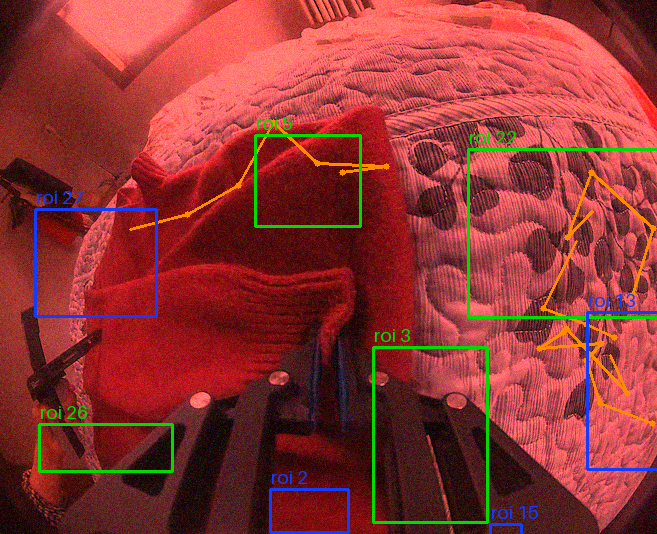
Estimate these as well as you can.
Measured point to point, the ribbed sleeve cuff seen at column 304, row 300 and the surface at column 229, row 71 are 1.174 metres apart.
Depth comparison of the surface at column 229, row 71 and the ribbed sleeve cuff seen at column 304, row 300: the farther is the surface at column 229, row 71.
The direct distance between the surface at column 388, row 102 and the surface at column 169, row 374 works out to 0.251 metres.
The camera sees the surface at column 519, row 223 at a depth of 0.091 metres.
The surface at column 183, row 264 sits 0.168 metres from the camera.
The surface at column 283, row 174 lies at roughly 0.112 metres from the camera.
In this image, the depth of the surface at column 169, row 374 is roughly 0.163 metres.
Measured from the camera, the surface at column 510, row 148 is 0.091 metres away.
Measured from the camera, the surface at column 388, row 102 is 0.122 metres away.
